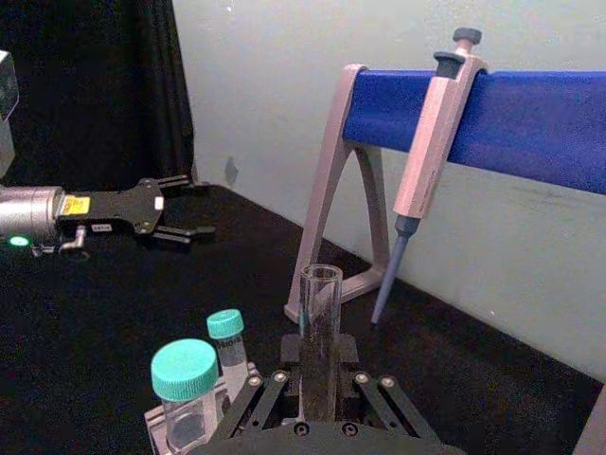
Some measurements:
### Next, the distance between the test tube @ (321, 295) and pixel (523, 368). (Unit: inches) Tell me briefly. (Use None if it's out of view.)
Looks like 12.7 inches.

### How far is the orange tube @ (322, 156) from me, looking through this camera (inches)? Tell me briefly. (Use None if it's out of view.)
None

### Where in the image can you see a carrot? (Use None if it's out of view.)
None

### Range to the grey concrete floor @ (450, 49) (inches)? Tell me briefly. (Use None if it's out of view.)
None

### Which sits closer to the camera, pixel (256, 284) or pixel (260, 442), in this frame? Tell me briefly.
That's pixel (260, 442).

